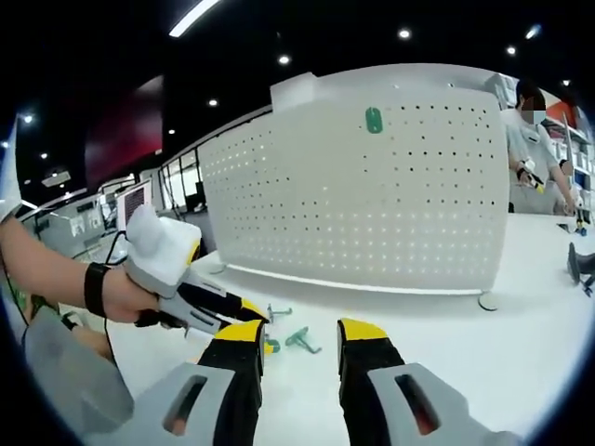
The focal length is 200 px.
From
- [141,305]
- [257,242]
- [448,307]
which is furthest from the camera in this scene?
[257,242]

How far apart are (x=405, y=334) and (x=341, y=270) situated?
0.185 m

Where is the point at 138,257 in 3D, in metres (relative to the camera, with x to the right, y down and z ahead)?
(-0.145, 0.025, 0.131)

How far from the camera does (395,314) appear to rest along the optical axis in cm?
28.1

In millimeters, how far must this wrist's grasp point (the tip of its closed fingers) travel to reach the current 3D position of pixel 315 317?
213

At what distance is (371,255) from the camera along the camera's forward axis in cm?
34.6

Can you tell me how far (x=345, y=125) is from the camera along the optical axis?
29.5cm

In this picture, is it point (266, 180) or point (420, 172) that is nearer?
point (420, 172)

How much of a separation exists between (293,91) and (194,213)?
2275 millimetres

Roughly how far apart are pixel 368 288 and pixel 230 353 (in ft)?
1.153

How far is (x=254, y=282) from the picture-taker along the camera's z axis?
46.3cm

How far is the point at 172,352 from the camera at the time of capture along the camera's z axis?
0.233 meters

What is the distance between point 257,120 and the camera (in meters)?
0.372

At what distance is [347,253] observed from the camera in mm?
369

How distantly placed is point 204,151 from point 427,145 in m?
0.532

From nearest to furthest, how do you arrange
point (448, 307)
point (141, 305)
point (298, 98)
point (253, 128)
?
point (141, 305) → point (448, 307) → point (253, 128) → point (298, 98)

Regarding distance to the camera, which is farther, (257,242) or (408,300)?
(257,242)

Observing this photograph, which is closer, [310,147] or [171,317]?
[171,317]

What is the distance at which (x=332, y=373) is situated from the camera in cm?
19.8

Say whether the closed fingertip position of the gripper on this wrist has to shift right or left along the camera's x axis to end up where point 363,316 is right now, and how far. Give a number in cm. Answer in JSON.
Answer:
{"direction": "right", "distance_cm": 9.4}

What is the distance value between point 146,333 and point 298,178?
17.94 inches

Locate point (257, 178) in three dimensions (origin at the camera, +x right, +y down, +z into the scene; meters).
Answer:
(-0.093, -0.112, 0.415)

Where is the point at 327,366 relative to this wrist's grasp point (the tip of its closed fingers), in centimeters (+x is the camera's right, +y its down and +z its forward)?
(2.4, 12.4, 8.3)

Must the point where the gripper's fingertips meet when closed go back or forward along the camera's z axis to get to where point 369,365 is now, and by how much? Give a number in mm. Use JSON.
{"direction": "back", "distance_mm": 70}

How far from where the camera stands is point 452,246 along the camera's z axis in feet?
0.871

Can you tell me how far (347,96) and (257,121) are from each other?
7.77 inches

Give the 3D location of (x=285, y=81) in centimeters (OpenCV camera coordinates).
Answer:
(-22.5, -227.3, 237.5)
